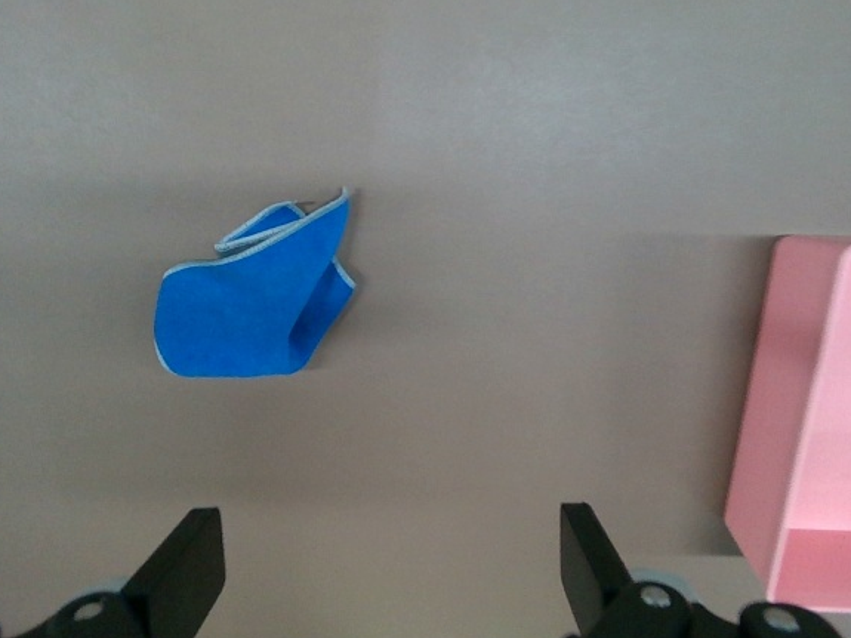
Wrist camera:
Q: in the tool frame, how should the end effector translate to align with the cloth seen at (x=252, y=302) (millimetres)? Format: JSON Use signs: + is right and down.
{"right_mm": -142, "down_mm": -22}
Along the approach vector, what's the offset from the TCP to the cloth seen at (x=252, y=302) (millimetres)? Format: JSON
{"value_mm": 339}
